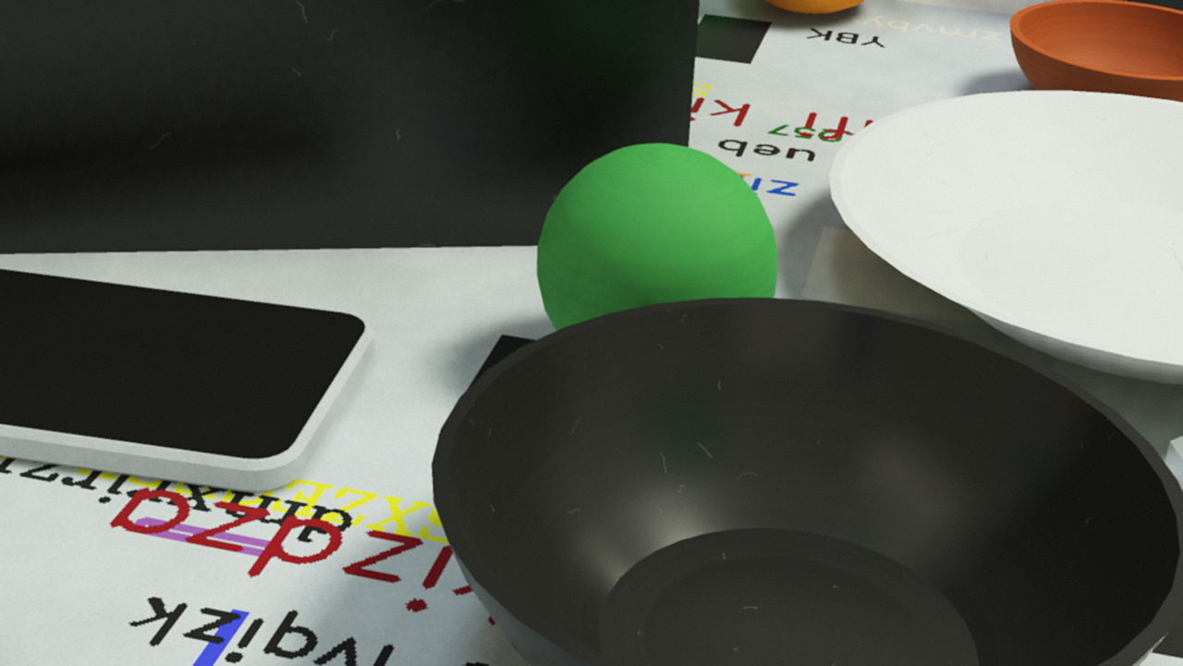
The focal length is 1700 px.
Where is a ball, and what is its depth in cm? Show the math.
Location: (652, 235)
Opposite edges: (538, 246), (765, 212)
Apparent size = √((765 - 538)² + (246 - 212)²) = 230 px
Actual size ≈ 5.3 cm
Distance from the camera = focal length · actual size / apparent size = 1700 · 5.3 / 230 = 39.2 cm
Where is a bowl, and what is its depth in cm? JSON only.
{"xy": [1102, 46], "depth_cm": 60.3}
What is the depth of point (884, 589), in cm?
33.5
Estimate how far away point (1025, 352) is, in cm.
43.0
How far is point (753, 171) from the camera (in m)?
0.52
